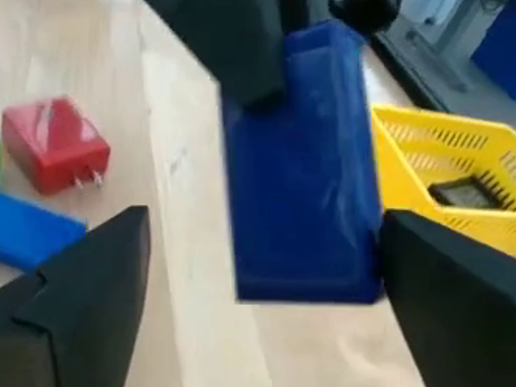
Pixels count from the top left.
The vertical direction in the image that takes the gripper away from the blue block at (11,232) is up.
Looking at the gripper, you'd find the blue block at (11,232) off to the left in this shot.
